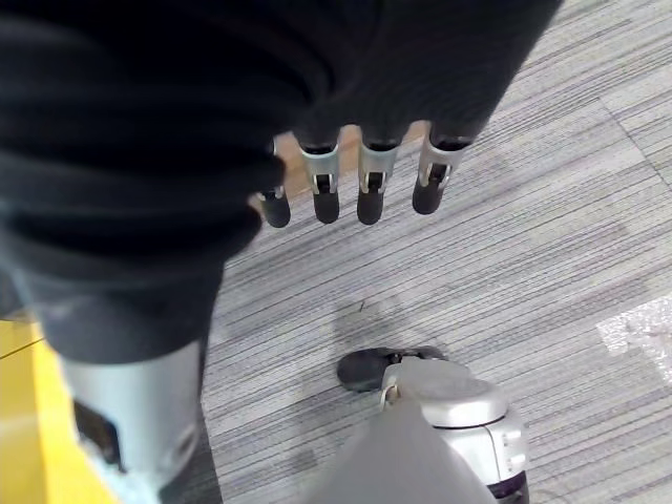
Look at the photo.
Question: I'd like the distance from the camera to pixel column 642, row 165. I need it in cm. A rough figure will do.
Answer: Somewhere near 60 centimeters.

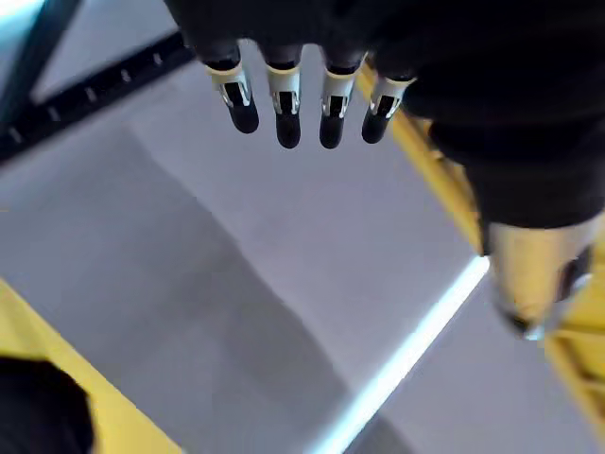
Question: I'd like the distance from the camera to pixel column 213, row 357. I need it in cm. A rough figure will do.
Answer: Somewhere near 70 centimeters.

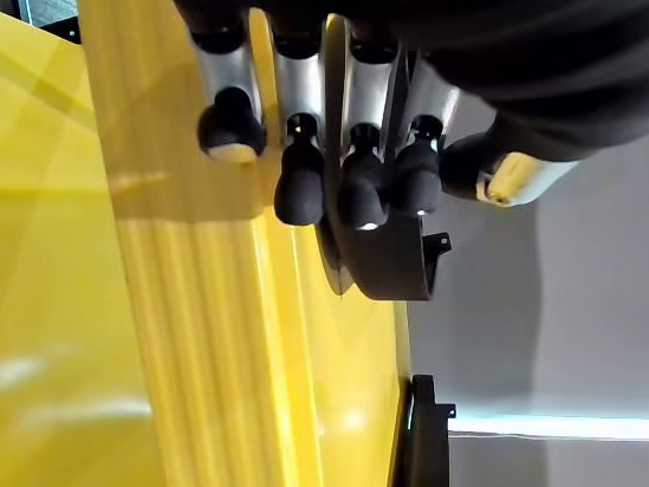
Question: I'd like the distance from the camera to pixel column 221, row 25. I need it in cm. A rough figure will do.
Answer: Somewhere near 8 centimeters.

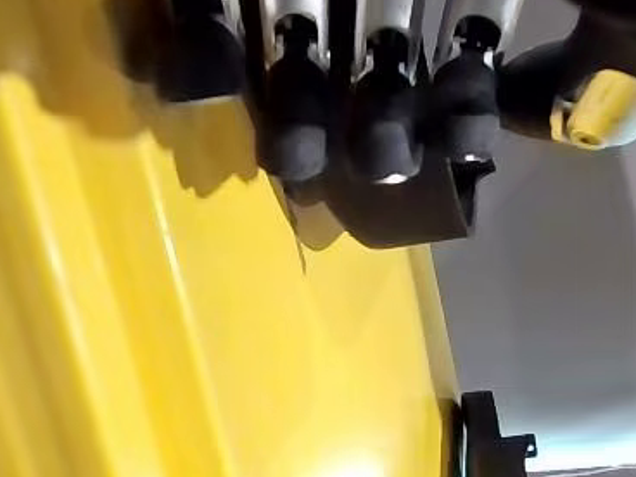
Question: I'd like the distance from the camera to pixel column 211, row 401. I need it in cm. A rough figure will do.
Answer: Somewhere near 10 centimeters.

